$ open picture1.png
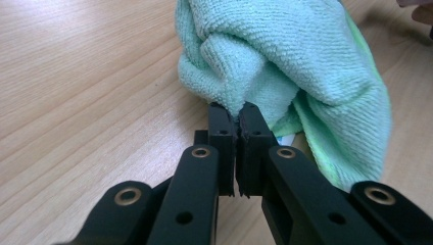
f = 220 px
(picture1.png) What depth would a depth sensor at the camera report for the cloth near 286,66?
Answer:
9.8 cm
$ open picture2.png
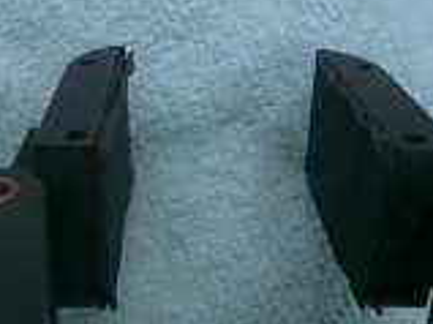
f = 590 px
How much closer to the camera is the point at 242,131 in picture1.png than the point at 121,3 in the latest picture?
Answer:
2.0 cm
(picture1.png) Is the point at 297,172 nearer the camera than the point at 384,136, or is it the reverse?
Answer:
the point at 297,172
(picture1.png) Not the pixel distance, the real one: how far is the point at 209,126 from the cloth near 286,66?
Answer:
4.4 cm
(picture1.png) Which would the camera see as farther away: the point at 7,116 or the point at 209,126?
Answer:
the point at 7,116
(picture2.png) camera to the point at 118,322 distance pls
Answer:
10.2 cm
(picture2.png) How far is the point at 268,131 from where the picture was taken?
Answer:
10.7 cm
